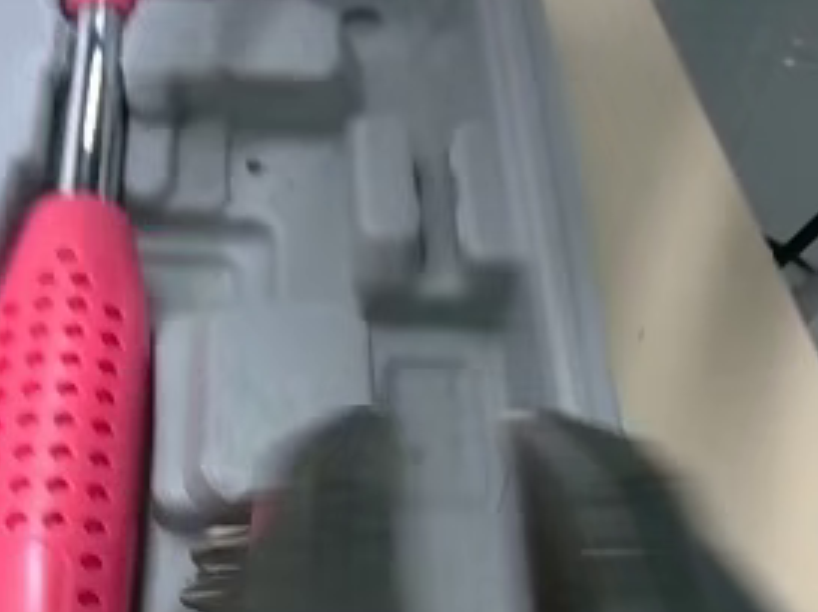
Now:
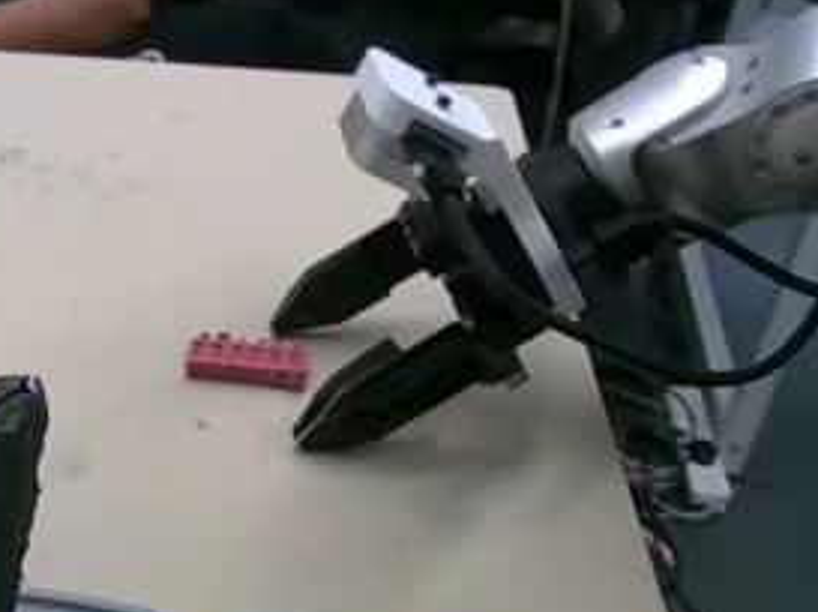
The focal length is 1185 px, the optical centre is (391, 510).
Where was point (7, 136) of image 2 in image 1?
out of view
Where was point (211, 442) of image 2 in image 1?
out of view
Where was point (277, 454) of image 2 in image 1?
out of view
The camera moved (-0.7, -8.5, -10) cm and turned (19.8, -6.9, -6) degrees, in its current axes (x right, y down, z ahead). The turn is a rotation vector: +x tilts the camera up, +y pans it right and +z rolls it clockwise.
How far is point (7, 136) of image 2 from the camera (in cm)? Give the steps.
Same point in image 1: out of view, so can't triangulate
Depth by eye: about 66.1 cm
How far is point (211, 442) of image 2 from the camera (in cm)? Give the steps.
Same point in image 1: out of view, so can't triangulate
Depth by eye: about 45.1 cm
